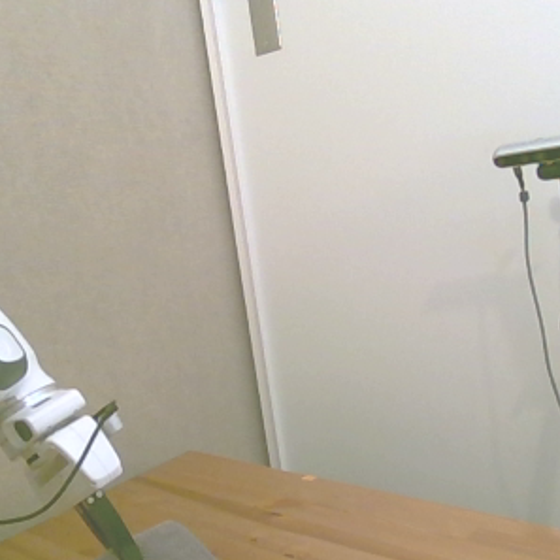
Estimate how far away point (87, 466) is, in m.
0.75
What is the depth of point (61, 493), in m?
0.84
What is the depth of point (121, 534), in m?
0.83
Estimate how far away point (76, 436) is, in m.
0.76
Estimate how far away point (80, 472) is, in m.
0.76
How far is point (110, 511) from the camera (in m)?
0.83
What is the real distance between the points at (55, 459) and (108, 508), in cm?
8.0
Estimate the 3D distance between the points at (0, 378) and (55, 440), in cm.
8.1
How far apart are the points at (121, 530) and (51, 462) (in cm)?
10.7
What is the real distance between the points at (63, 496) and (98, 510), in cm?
5.1
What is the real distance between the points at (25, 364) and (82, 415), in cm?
7.9
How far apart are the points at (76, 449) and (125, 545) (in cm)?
14.4
